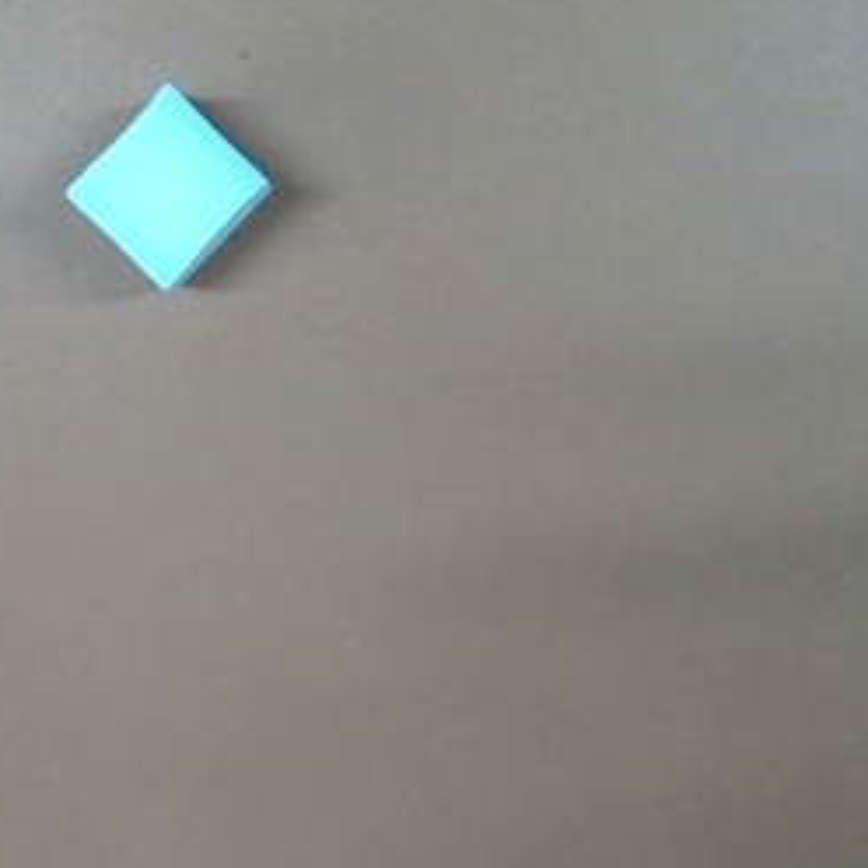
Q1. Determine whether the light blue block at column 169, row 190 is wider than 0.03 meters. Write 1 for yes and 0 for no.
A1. 1

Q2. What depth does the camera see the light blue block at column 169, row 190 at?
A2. Approximately 54.9 centimeters

